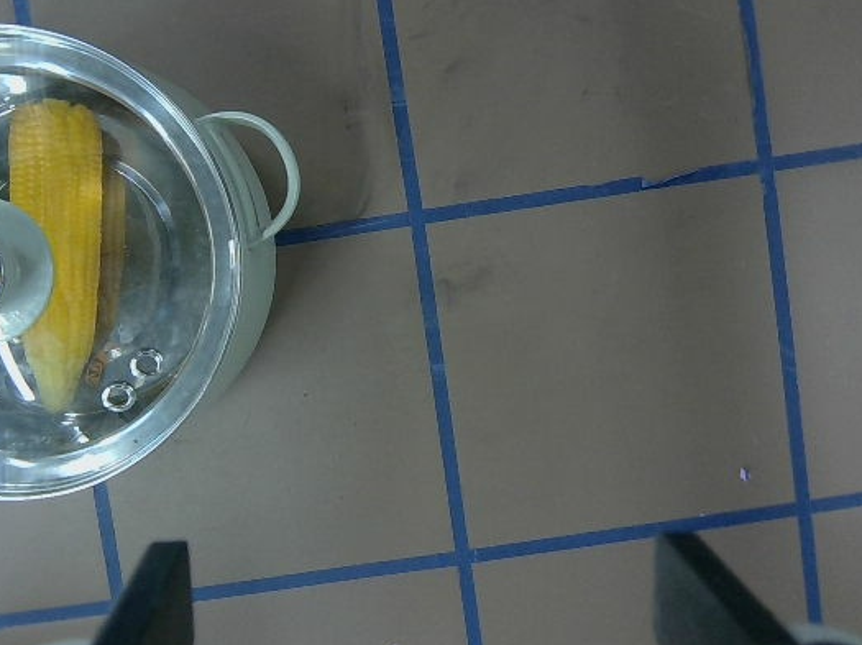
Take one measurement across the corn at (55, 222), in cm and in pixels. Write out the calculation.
Actual span ≈ 17.2 cm
Opposite edges: (55, 100), (55, 412)
Apparent span = 412 - 100 = 312 px
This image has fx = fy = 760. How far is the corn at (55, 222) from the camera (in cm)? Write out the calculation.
Distance = focal length · actual span / apparent span = 760 · 17.2 / 312 = 41.9 cm
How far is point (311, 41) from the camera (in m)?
0.507
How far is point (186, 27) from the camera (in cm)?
50.7
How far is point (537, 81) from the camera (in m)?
0.506
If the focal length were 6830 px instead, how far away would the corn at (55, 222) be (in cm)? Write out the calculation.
Distance = focal length · actual span / apparent span = 6830 · 17.2 / 312 = 376.5 cm
